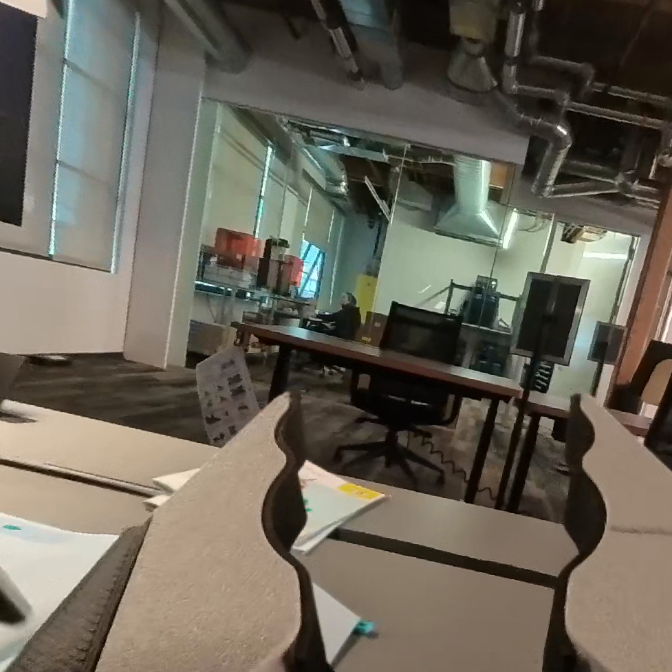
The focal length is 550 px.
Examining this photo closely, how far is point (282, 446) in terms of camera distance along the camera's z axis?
0.112 metres

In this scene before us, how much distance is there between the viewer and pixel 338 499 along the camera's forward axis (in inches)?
19.30

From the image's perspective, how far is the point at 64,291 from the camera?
16.113 feet

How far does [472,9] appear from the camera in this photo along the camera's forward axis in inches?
151.06

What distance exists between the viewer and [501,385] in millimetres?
2178

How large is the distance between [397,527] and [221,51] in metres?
5.397

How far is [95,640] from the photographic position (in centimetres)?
7.2

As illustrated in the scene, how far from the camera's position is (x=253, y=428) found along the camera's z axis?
0.394ft

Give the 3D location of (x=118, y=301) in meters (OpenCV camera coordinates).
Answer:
(-1.835, -0.179, 5.538)

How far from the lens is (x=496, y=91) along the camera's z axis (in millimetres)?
4618

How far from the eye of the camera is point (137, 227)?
5650mm

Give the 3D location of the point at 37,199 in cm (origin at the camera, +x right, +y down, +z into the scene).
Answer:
(-201.3, -83.8, 467.0)

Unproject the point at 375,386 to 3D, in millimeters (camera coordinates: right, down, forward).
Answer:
(249, 323, 3085)
